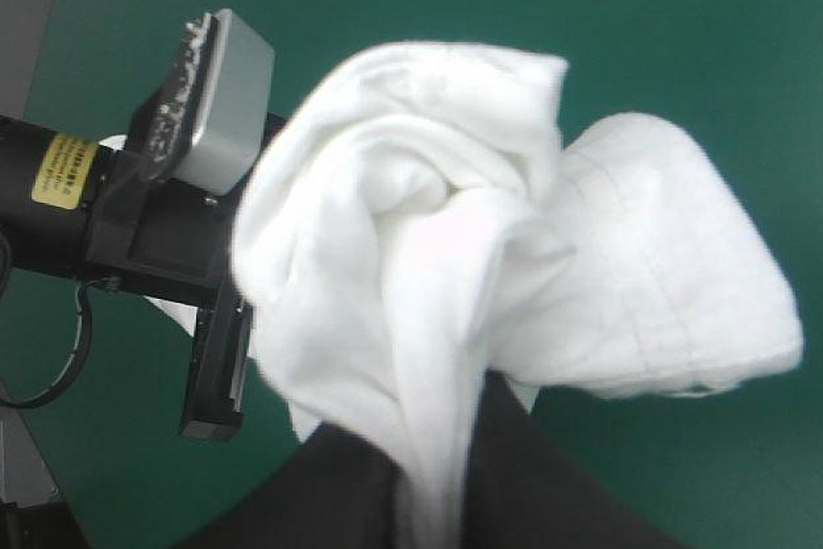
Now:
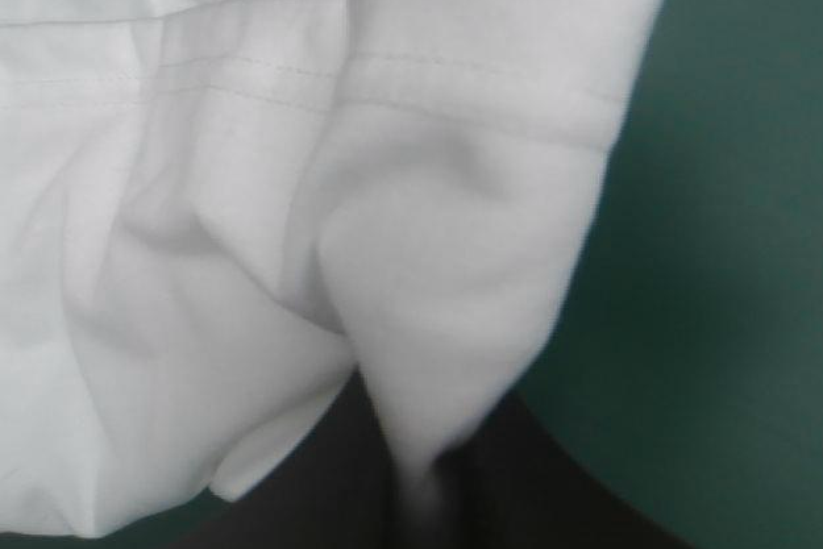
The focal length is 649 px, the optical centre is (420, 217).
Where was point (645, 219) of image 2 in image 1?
out of view
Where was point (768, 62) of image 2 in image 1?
out of view
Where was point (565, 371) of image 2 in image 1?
out of view
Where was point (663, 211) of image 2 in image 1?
out of view
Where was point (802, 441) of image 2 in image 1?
out of view
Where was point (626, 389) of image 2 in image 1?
out of view
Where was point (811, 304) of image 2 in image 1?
out of view
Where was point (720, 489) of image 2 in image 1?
out of view
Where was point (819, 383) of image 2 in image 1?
out of view
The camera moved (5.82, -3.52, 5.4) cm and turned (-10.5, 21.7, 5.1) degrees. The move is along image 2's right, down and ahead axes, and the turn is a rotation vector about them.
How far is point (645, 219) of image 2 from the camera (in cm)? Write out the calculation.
Match in image 1: out of view, so can't triangulate
Estimated depth ≈ 17.5 cm
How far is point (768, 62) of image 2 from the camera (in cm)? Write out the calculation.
Match in image 1: out of view, so can't triangulate
Estimated depth ≈ 16.2 cm
